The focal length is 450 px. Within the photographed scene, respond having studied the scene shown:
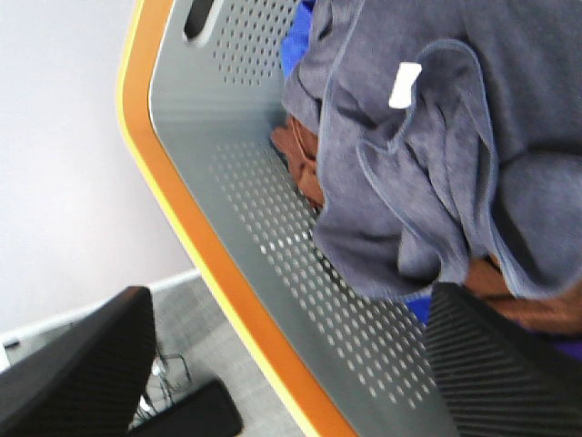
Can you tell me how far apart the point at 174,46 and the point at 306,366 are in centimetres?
25.5

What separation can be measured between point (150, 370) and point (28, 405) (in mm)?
51

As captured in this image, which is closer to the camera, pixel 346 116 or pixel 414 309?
pixel 346 116

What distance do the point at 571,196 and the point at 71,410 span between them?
26.0cm

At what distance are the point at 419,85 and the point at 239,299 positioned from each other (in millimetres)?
194

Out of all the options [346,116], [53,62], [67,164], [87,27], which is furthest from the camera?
[87,27]

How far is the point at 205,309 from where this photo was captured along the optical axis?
173.6 centimetres

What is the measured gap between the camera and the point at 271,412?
1.572m

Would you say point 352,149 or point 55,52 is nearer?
point 352,149

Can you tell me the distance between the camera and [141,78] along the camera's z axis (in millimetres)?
351

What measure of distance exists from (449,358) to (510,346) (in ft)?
0.072

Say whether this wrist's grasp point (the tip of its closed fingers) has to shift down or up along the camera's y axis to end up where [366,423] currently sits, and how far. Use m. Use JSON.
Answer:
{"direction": "down", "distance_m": 0.105}

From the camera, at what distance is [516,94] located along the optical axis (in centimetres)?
27.4

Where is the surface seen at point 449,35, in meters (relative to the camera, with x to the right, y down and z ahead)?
(0.109, -0.110, 0.307)

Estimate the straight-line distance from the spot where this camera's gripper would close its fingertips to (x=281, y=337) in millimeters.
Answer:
186

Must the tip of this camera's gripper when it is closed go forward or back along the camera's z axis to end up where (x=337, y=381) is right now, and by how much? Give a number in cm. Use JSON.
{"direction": "forward", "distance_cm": 17.0}

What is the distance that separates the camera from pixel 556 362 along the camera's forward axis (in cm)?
8.0

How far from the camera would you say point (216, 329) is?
5.583 feet

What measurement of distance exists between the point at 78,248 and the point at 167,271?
0.074 meters

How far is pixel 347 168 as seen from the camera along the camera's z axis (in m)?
0.352

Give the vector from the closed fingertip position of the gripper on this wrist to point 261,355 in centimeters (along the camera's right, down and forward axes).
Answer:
(-1.7, 6.6, 16.1)

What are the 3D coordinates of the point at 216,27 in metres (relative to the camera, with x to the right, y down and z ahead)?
(-0.059, -0.138, 0.366)

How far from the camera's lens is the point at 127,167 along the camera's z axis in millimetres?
406

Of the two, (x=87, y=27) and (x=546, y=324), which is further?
(x=87, y=27)

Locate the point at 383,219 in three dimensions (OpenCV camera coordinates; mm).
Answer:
(72, 16, 345)

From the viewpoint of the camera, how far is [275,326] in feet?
0.988

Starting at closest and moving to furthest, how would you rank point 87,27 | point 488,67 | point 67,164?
point 488,67 → point 67,164 → point 87,27
